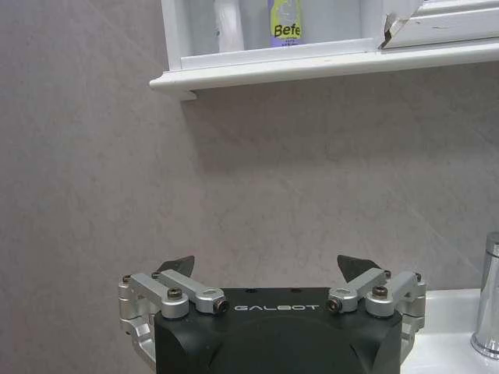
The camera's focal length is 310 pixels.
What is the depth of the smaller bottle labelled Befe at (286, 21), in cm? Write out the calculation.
Actual size ~ 4.3 cm
Edge pixels: (270, 23), (301, 21)
Size in pixels = sqrt((301 - 270)**2 + (23 - 21)**2) = 31 px
Distance = focal length * actual size / size in pixels = 310 * 4.3 / 31 = 43.0 cm
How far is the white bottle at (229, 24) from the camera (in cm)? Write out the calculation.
Actual size ~ 3.4 cm
Edge pixels: (217, 26), (241, 24)
Size in pixels = sqrt((241 - 217)**2 + (26 - 24)**2) = 24 px
Distance = focal length * actual size / size in pixels = 310 * 3.4 / 24 = 43.9 cm
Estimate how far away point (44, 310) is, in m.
0.608
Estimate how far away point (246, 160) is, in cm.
53.0
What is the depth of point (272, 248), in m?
0.554
